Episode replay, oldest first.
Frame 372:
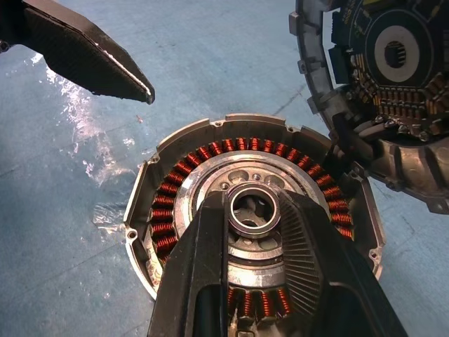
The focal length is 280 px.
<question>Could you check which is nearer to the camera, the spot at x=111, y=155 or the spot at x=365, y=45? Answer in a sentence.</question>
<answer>Of the spot at x=111, y=155 and the spot at x=365, y=45, nearest the camera position is the spot at x=365, y=45.</answer>
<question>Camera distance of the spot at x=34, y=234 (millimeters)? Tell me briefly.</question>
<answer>The spot at x=34, y=234 is at a depth of 127 mm.</answer>
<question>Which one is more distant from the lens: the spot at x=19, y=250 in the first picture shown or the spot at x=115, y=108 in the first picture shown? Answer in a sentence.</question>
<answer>Between the spot at x=19, y=250 in the first picture shown and the spot at x=115, y=108 in the first picture shown, the one lying at greater depth is the spot at x=115, y=108 in the first picture shown.</answer>
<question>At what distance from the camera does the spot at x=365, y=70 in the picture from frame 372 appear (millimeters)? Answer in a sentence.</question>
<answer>The camera is separated from the spot at x=365, y=70 in the picture from frame 372 by 92 mm.</answer>
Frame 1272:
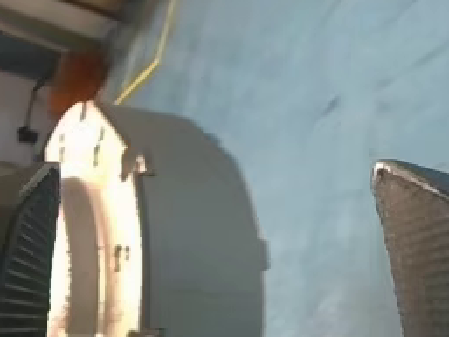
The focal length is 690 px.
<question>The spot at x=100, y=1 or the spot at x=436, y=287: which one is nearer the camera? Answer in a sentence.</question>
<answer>Between the spot at x=100, y=1 and the spot at x=436, y=287, the lens is nearest to the spot at x=436, y=287.</answer>
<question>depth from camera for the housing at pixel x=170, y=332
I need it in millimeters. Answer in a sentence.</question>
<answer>From where the picture was taken, the housing at pixel x=170, y=332 is about 96 mm away.</answer>
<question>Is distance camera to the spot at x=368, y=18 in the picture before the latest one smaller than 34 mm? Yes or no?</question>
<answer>no</answer>
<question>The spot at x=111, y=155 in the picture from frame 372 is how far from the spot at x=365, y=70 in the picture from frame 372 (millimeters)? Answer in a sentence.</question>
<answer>Going straight from the spot at x=365, y=70 in the picture from frame 372 to the spot at x=111, y=155 in the picture from frame 372 covers 130 mm.</answer>
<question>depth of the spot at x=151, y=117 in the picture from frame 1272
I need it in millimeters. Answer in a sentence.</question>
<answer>The estimated depth of the spot at x=151, y=117 in the picture from frame 1272 from the camera is 119 mm.</answer>
